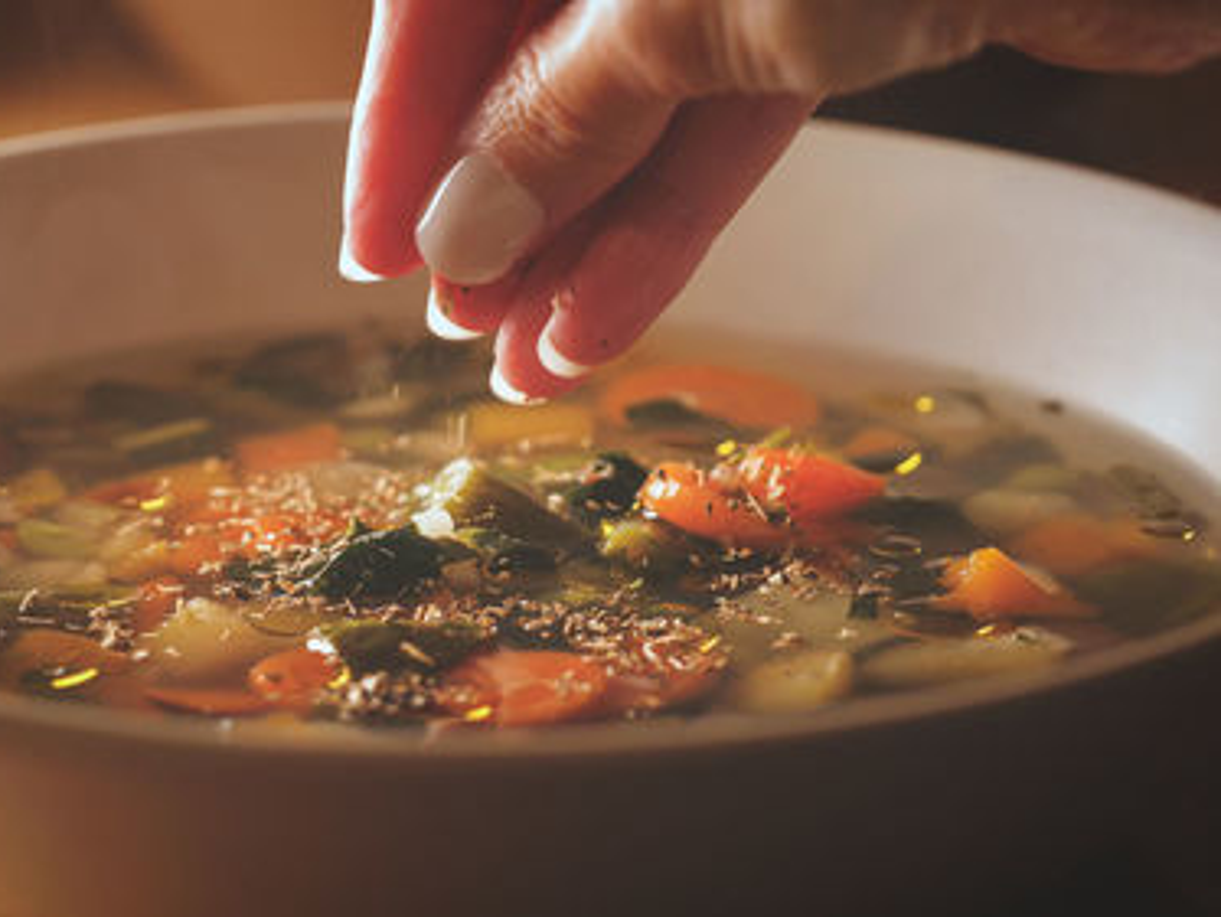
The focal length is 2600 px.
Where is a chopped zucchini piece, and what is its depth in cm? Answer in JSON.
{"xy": [403, 644], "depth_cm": 27.8}
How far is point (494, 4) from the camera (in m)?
0.31
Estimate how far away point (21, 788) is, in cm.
22.1
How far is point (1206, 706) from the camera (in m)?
0.23
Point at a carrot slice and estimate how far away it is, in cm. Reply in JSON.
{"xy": [716, 396], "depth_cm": 37.6}
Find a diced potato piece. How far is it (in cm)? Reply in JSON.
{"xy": [964, 657], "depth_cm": 27.9}
